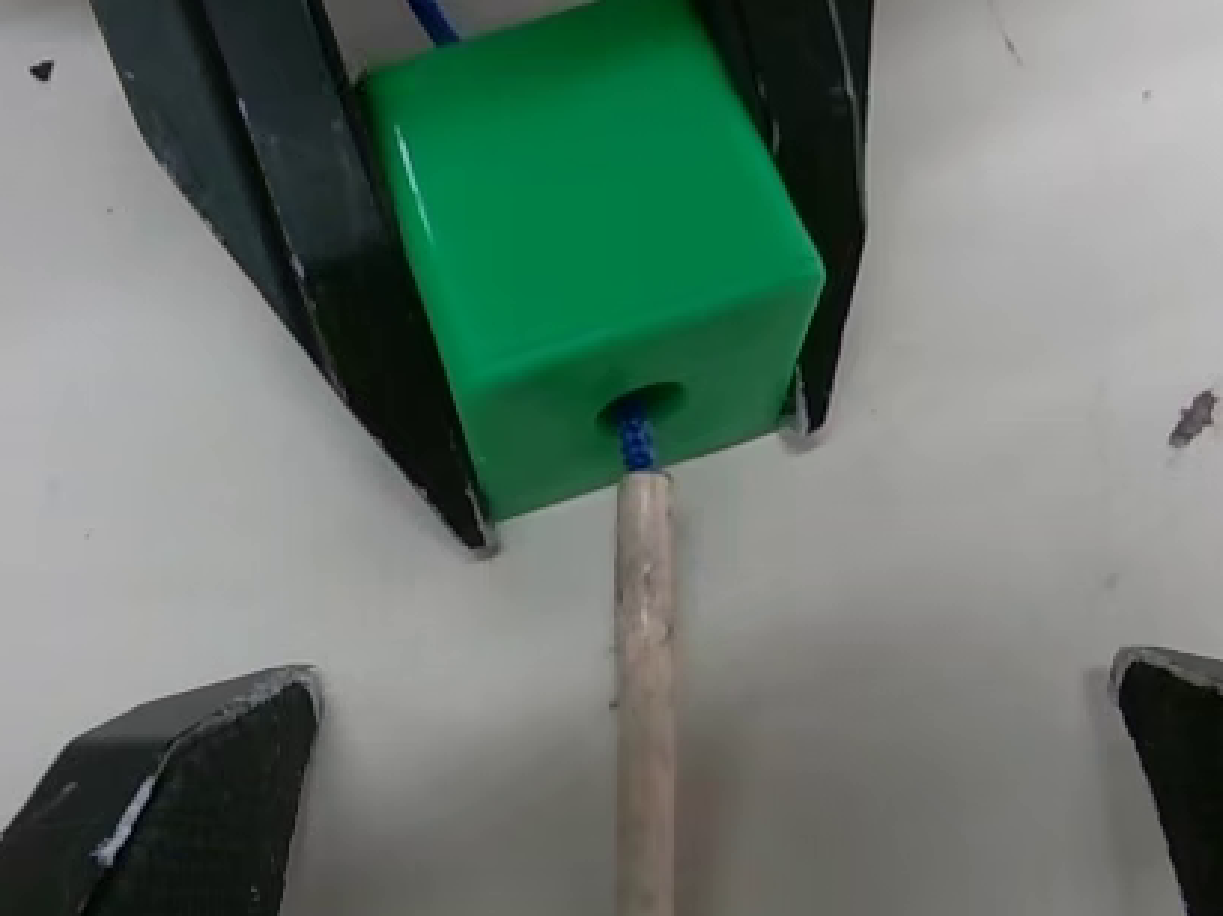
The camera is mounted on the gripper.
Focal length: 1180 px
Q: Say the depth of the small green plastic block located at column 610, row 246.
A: 0.084 meters
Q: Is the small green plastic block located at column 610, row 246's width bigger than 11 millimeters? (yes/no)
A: Yes
